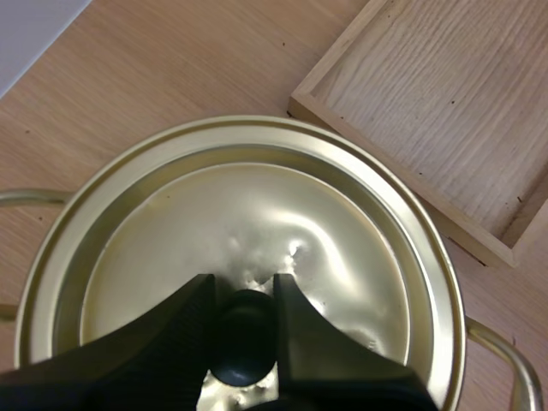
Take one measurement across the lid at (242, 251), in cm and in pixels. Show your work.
True size ≈ 16.0 cm
Edge pixels: (51, 231), (454, 273)
Size in pixels = √((454 − 51)² + (273 − 231)²) = 405 px
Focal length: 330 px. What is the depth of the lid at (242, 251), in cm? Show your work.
Depth = focal length × true size ÷ size in pixels = 330 × 16.0 ÷ 405 = 13.0 cm
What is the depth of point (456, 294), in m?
0.13
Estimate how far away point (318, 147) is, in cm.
13.7
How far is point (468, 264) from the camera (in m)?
0.21
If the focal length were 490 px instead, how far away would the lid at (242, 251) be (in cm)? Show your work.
Depth = focal length × true size ÷ size in pixels = 490 × 16.0 ÷ 405 = 19.4 cm
